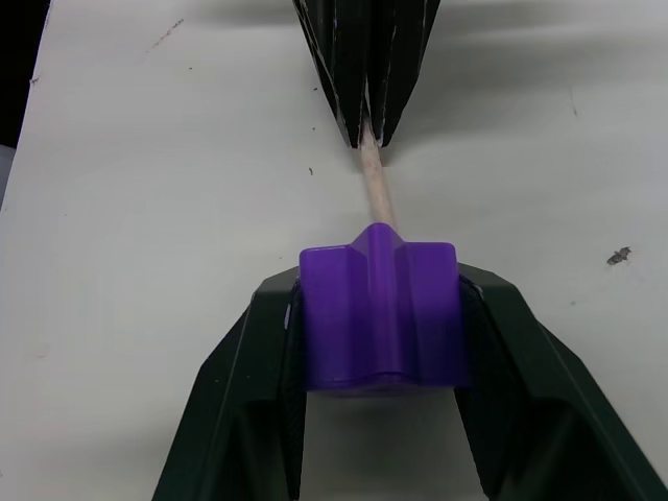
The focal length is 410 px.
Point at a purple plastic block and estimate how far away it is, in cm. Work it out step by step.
Position in the image: (383, 329)
Opposite edges: (378, 223), (387, 386)
Size in pixels = sqrt((387 - 378)^2 + (386 - 223)^2) = 163 px
Real size: about 3.1 cm
Distance = focal length * real size / size in pixels = 410 * 3.1 / 163 = 7.8 cm
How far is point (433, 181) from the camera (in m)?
0.116
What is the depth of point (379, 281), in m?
0.077
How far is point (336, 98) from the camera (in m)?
0.104
